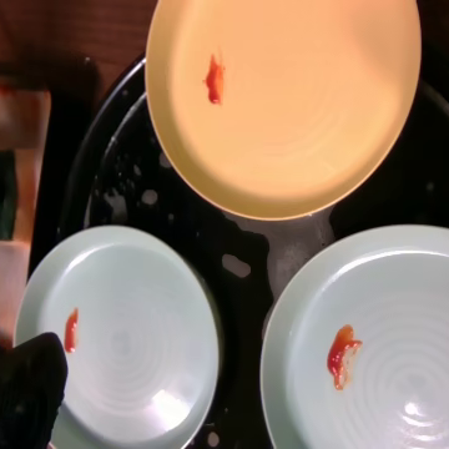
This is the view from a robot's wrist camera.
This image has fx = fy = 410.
**Could the fingertips reach the glossy mint plate at (428, 287) by traveling at most 20 cm in a straight line?**
yes

**Getting the pale yellow plate at (272, 151) to the glossy mint plate at (428, 287) means moving it which way on screen, right or left?**
right

**Would the fingertips end up beyond the pale yellow plate at (272, 151) if the gripper moved forward exactly 9.1 cm?**
no

**Up or down in the image: which way must the glossy mint plate at (428, 287) move to reach the pale yellow plate at (272, 151)?**
up

